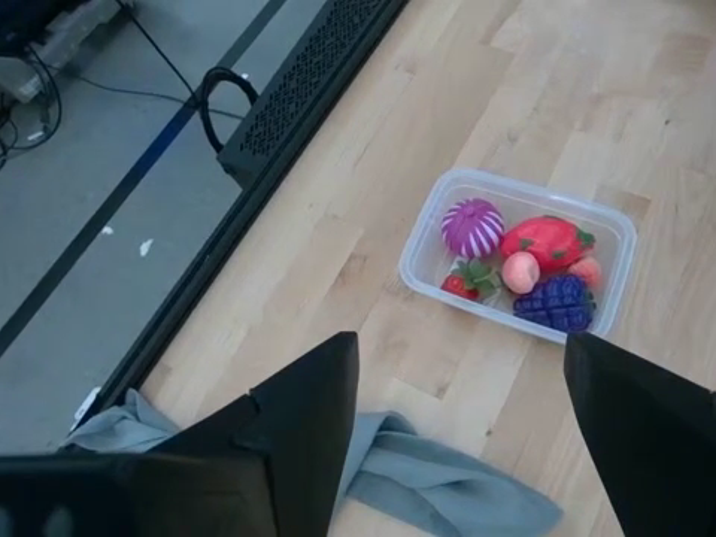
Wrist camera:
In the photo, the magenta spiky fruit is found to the right of the gripper.
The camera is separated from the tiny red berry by 40.4 centimeters.
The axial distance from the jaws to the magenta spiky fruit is 30.5 centimeters.
